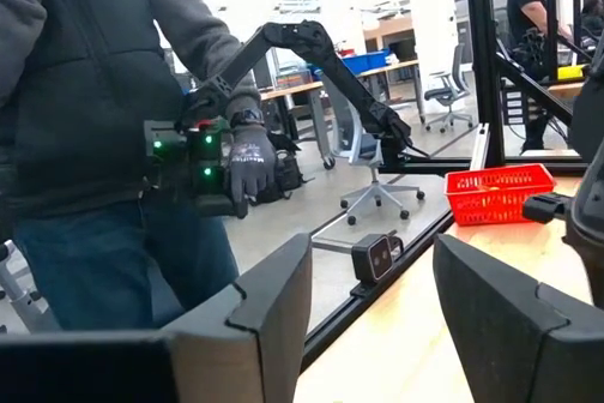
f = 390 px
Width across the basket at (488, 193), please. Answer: It's about 14.2 cm across.
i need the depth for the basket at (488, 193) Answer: It's about 56.8 cm away.
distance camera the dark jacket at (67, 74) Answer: Around 51.8 cm.
